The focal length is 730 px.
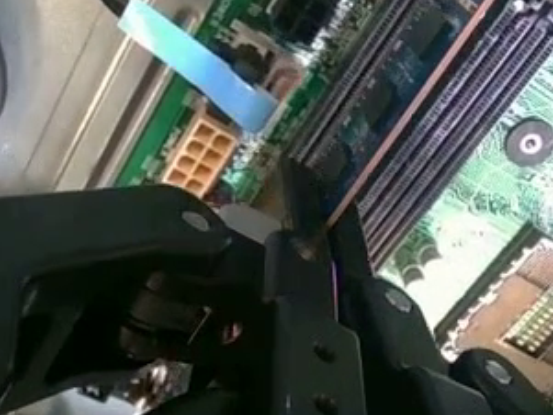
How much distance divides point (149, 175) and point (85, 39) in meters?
0.036

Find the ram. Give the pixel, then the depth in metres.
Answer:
(417, 94), 0.162 metres

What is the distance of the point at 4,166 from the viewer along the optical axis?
19.0 cm

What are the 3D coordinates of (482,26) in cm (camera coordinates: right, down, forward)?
(4.4, -3.8, 15.5)

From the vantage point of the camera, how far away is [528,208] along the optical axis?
0.598 feet

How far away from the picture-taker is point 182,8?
0.167 metres

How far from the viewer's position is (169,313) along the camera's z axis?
0.360 ft

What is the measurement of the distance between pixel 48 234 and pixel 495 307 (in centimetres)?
13.7

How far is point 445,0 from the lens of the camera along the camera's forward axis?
0.499ft

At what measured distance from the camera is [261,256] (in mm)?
119

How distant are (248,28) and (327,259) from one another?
0.194 feet

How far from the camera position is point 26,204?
0.310 feet

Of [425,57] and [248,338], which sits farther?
[425,57]

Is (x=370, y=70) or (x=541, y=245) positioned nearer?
(x=370, y=70)

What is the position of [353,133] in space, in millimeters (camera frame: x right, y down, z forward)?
(18, -17, 167)

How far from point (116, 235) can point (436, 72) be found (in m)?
0.090

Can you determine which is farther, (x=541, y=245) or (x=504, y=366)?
(x=541, y=245)

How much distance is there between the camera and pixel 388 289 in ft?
0.428
